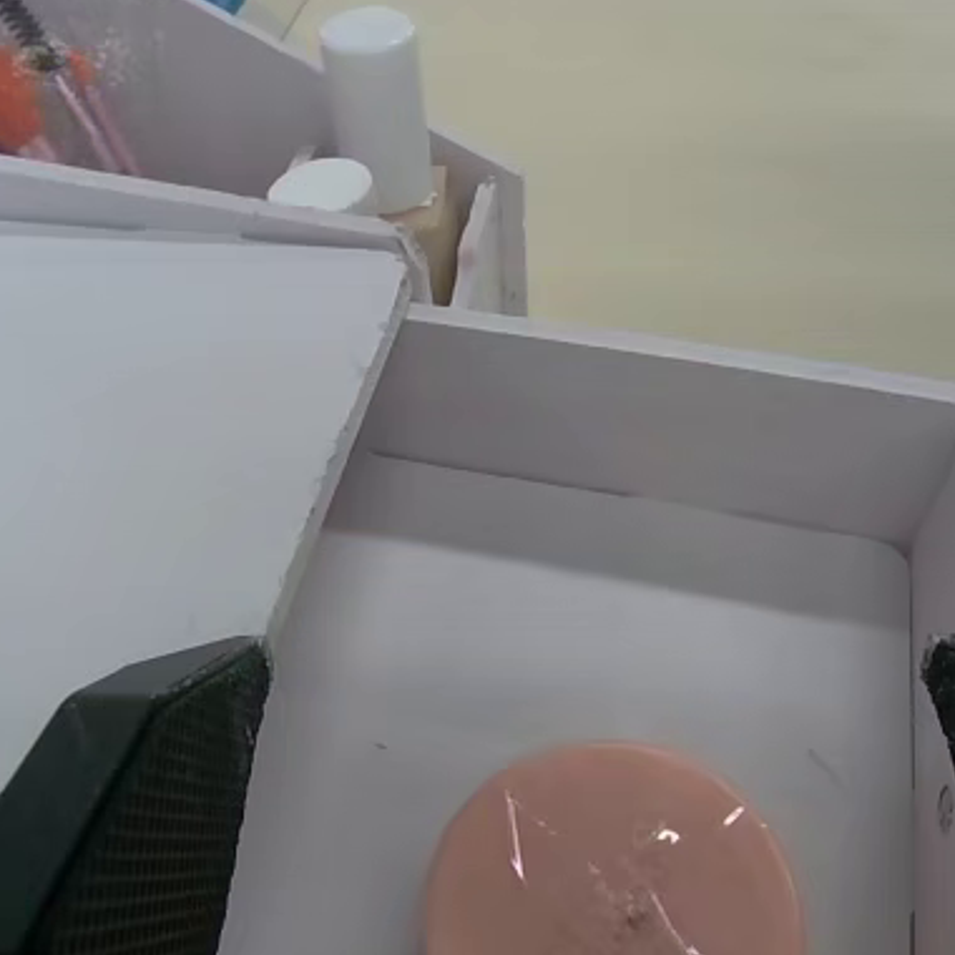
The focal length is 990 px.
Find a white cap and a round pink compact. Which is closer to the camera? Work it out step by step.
White cap: at (332, 184), depth ≈ 21.0 cm
Round pink compact: at (611, 908), depth ≈ 13.7 cm
Comparison: 13.7 < 21.0
Closer: round pink compact
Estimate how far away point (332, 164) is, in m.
0.214
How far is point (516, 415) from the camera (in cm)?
19.5
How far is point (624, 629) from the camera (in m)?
0.185
